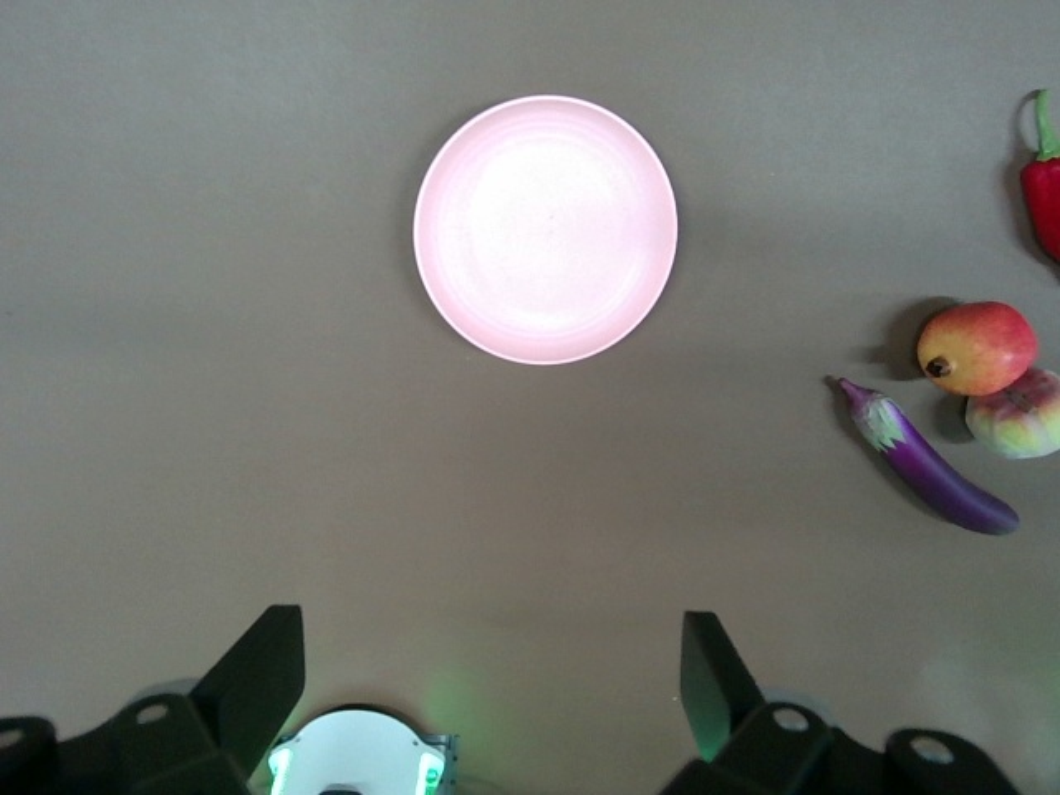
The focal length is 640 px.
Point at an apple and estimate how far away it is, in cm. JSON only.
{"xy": [978, 346], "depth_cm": 49.4}
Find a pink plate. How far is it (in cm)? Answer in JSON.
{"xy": [547, 224], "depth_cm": 49.9}
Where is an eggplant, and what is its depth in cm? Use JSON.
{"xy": [958, 501], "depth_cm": 57.7}
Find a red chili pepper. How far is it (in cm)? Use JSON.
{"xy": [1032, 174], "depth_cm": 49.2}
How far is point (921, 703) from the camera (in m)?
0.736
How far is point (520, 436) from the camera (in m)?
0.574
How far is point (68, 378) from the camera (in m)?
0.530
